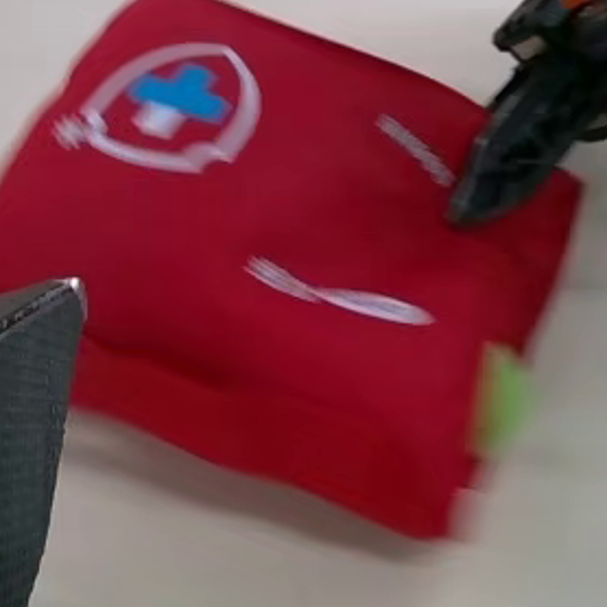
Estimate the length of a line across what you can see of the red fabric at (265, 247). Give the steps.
Actual size ≈ 15.9 cm
Endpoints: (22, 144), (490, 342)
Apparent size = sqrt((490 - 22)^2 + (342 - 144)^2) = 508 px
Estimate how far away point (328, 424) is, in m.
0.226
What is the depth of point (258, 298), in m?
0.241
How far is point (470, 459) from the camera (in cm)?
22.7
